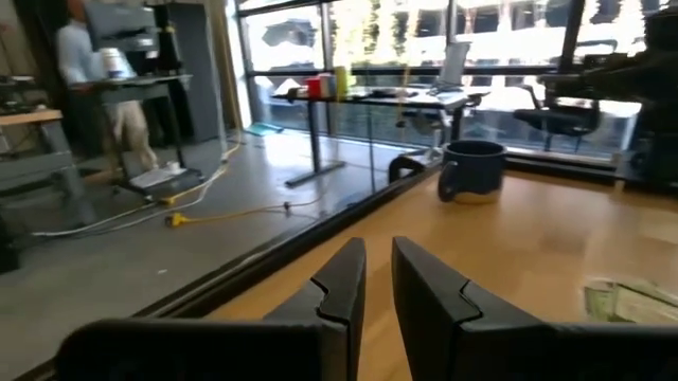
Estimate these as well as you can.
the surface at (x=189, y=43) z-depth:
415.1 centimeters
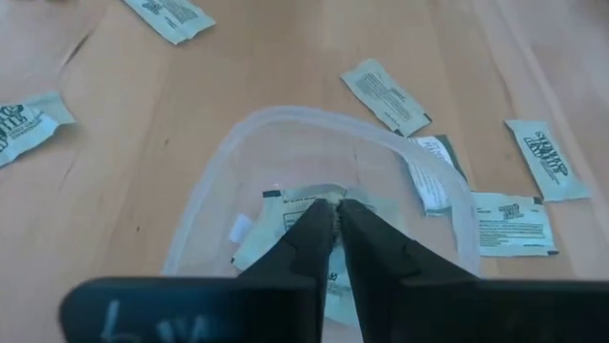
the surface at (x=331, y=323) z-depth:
13.3 centimeters
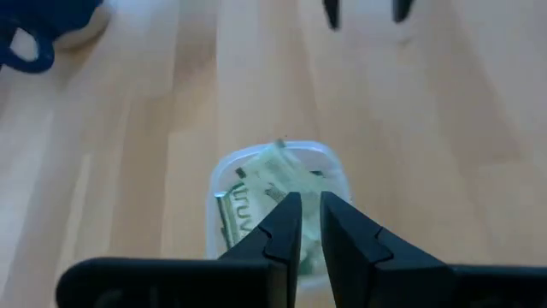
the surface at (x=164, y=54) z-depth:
30.2 centimeters
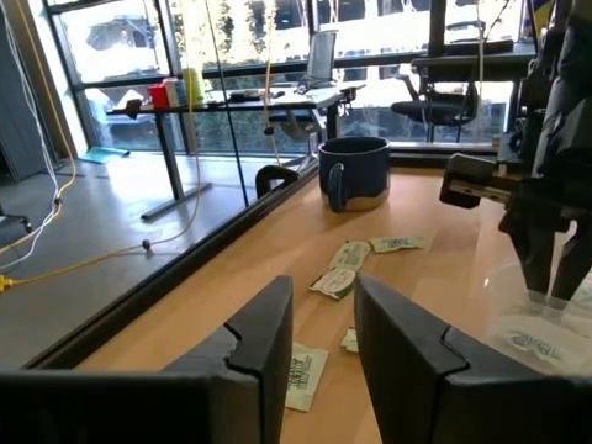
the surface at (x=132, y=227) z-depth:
292.6 centimeters
